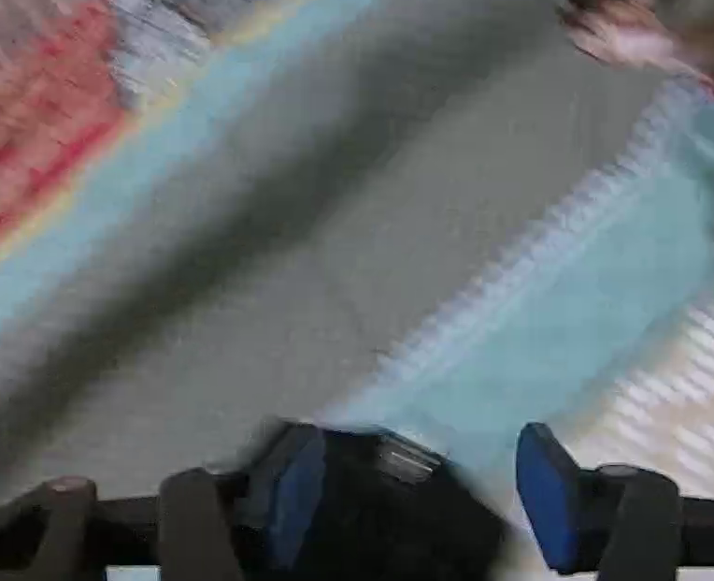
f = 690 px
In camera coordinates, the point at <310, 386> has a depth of 38 cm.
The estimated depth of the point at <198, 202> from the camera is 47 cm.
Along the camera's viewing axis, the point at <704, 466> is 23 cm out.
